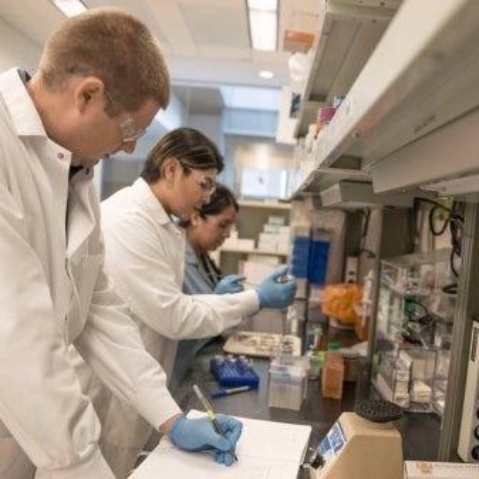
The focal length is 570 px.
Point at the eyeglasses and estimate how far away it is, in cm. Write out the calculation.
Pixel: (127, 122)
Endpoints: (104, 90), (137, 138)
Apparent span = sqrt((137 - 104)^2 + (138 - 90)^2) = 58 px
Physical span ≈ 9.7 cm
Depth = focal length * physical span / apparent span = 570 * 9.7 / 58 = 95.3 cm
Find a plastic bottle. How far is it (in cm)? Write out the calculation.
Pixel: (333, 373)
Endpoints: (333, 398), (334, 343)
Apparent span = sqrt((334 - 333)^2 + (398 - 343)^2) = 55 px
Physical span ≈ 13.6 cm
Depth = focal length * physical span / apparent span = 570 * 13.6 / 55 = 140.9 cm
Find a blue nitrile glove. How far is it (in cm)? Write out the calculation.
Pixel: (206, 435)
Endpoints: (168, 432), (238, 439)
Apparent span = sqrt((238 - 168)^2 + (439 - 432)^2) = 70 px
Physical span ≈ 12.1 cm
Depth = focal length * physical span / apparent span = 570 * 12.1 / 70 = 98.5 cm
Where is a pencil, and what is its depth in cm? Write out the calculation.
Pixel: (212, 415)
Endpoints: (194, 384), (238, 461)
Apparent span = sqrt((238 - 194)^2 + (461 - 384)^2) = 89 px
Physical span ≈ 15.4 cm
Depth = focal length * physical span / apparent span = 570 * 15.4 / 89 = 98.6 cm
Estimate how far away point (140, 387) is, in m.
1.067
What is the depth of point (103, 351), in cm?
110.4
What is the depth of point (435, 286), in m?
1.397
